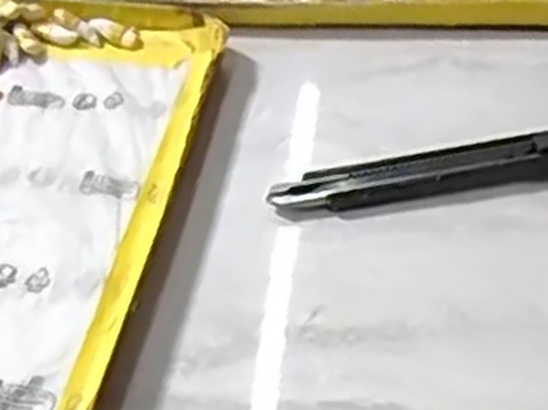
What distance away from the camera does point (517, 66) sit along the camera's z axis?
357 millimetres

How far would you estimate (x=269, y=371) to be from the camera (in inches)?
10.41

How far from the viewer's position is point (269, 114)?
0.34 m

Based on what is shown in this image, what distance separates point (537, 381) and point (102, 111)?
0.18 meters

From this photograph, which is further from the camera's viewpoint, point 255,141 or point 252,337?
point 255,141

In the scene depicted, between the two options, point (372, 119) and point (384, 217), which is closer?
point (384, 217)

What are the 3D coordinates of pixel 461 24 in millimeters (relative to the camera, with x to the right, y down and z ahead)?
(73, -70, 374)

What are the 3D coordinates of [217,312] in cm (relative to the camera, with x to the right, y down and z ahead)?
(-1.7, 3.3, 28.0)

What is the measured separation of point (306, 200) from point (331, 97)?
5.6cm

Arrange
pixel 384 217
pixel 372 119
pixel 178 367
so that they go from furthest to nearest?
pixel 372 119 → pixel 384 217 → pixel 178 367

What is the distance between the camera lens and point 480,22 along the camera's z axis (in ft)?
1.22

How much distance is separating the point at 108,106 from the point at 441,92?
0.396 feet

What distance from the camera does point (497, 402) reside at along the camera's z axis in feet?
0.83

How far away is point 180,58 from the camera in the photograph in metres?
0.37

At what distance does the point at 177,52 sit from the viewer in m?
0.37

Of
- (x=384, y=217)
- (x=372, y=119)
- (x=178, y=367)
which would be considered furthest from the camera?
(x=372, y=119)

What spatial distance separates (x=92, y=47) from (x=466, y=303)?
181 mm

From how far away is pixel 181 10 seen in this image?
1.212 ft

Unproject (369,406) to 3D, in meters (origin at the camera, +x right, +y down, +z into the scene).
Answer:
(0.027, 0.056, 0.255)

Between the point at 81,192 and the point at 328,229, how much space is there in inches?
3.27

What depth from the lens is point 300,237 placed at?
0.978ft

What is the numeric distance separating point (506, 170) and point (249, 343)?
0.345ft

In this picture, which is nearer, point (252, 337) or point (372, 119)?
point (252, 337)
